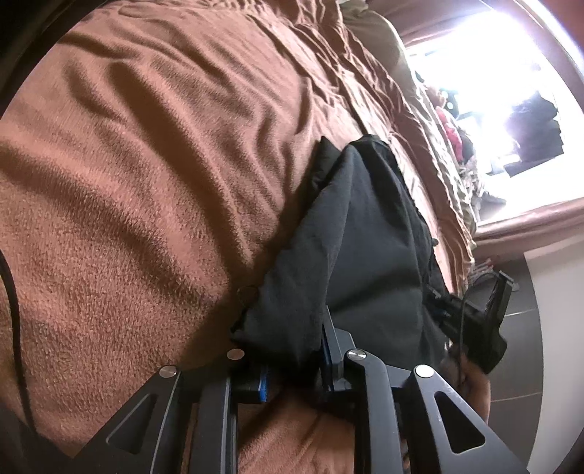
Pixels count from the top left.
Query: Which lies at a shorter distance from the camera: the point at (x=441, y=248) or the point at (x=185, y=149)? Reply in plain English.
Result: Of the point at (x=441, y=248) and the point at (x=185, y=149), nearest the camera position is the point at (x=185, y=149).
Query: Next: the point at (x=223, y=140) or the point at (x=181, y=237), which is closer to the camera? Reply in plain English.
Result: Between the point at (x=181, y=237) and the point at (x=223, y=140), the nearer to the camera turns out to be the point at (x=181, y=237).
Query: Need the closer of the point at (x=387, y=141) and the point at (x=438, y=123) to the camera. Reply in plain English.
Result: Of the point at (x=387, y=141) and the point at (x=438, y=123), the camera is closer to the point at (x=387, y=141).
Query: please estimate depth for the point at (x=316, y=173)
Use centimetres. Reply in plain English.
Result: The depth of the point at (x=316, y=173) is 18.8 centimeters.
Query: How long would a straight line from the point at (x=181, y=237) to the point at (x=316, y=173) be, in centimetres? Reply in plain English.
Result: The vector from the point at (x=181, y=237) to the point at (x=316, y=173) has a length of 13.1 centimeters.
